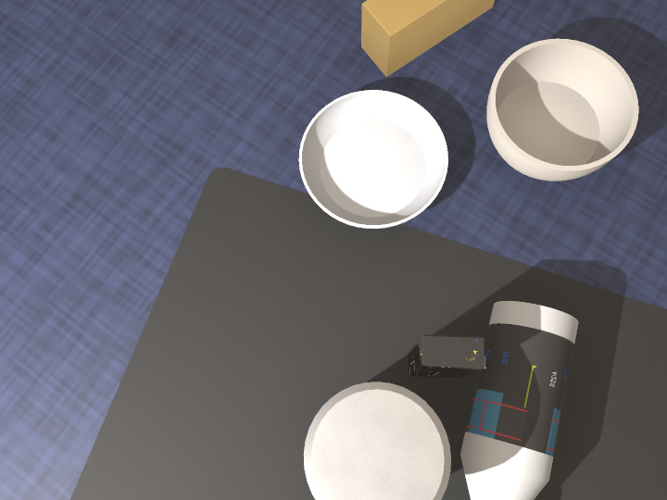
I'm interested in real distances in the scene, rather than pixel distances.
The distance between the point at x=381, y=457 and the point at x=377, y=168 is 223 mm.
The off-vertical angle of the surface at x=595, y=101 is 25 degrees.
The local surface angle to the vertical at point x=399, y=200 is 90 degrees.
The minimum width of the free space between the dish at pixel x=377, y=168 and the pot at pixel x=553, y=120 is 33 mm.
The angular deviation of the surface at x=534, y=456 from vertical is 68 degrees.
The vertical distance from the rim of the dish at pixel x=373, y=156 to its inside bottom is 19 mm.
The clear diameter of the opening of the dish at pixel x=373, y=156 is 102 mm.
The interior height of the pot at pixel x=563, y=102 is 39 mm.
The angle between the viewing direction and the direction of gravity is 15 degrees.
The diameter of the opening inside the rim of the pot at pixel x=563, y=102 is 94 mm.
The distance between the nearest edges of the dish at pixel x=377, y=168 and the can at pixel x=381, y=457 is 108 mm.
